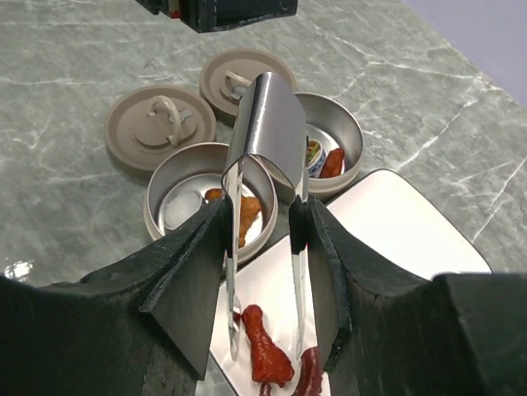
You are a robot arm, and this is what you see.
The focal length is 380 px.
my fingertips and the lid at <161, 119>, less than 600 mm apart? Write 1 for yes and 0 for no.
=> 1
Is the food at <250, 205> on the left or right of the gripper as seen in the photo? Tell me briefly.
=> I'd say left.
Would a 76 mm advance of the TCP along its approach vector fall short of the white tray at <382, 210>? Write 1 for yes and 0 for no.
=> 1
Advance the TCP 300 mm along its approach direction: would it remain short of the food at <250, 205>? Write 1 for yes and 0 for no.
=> 0
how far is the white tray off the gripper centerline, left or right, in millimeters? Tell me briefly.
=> Maybe 108 mm to the right.
